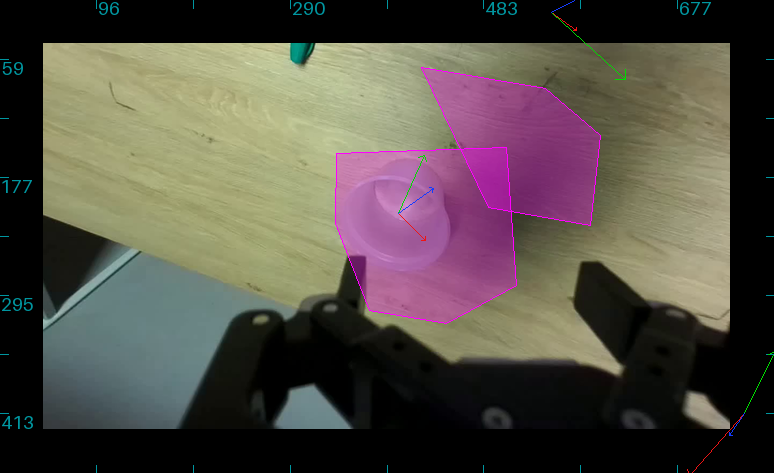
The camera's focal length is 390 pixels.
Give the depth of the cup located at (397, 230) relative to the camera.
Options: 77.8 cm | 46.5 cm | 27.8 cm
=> 46.5 cm
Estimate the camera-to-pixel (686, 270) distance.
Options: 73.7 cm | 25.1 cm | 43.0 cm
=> 43.0 cm
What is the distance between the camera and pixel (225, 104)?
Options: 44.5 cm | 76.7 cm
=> 44.5 cm
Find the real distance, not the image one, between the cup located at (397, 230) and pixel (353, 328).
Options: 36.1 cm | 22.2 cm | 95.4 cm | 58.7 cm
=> 36.1 cm
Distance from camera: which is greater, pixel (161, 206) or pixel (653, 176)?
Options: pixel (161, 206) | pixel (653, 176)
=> pixel (161, 206)
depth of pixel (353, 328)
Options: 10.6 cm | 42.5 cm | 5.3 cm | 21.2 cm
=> 10.6 cm
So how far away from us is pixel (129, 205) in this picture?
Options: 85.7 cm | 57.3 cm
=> 57.3 cm
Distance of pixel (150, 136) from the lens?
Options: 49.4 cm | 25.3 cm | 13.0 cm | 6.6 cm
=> 49.4 cm
